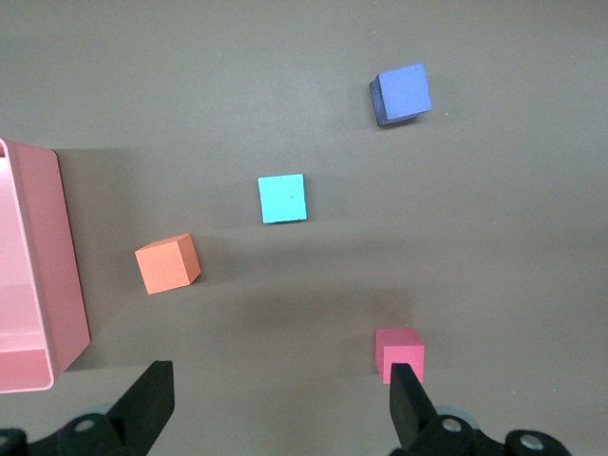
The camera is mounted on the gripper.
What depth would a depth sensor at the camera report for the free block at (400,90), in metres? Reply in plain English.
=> Maybe 0.459 meters.
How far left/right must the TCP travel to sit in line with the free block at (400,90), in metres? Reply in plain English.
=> 0.127 meters to the right or so.
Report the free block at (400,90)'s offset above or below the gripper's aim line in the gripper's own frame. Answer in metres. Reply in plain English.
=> Go 0.212 meters up.
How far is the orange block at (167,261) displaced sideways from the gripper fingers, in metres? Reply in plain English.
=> It's 0.176 meters to the left.
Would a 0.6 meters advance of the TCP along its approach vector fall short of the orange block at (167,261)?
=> no
